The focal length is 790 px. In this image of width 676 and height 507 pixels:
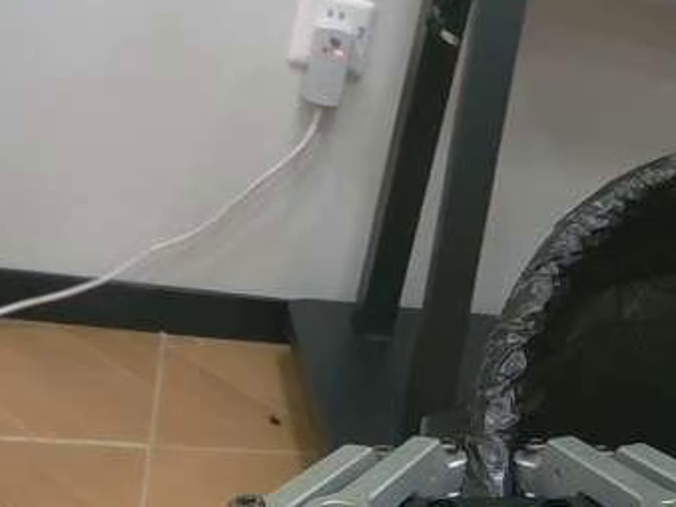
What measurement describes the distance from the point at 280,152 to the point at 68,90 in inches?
9.22

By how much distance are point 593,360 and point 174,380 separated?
0.724 m

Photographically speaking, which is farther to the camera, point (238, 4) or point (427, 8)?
point (238, 4)

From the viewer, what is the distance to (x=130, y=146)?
915 mm

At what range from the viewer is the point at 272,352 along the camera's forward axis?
3.284 ft

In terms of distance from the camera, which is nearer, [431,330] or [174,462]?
[431,330]

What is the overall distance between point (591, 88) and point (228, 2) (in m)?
0.448

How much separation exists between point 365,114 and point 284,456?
15.72 inches

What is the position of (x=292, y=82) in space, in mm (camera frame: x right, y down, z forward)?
(-50, -195, 908)

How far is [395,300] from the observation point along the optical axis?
874mm

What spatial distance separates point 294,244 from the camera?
3.219 feet

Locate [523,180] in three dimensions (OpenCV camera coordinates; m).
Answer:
(0.239, -0.094, 0.989)

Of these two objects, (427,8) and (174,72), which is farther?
(174,72)

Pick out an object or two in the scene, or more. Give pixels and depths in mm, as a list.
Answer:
- wall socket [332,4]: 875 mm

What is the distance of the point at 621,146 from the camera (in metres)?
0.989

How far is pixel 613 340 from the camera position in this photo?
0.780ft

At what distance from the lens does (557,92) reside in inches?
37.46

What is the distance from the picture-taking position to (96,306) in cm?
96.9
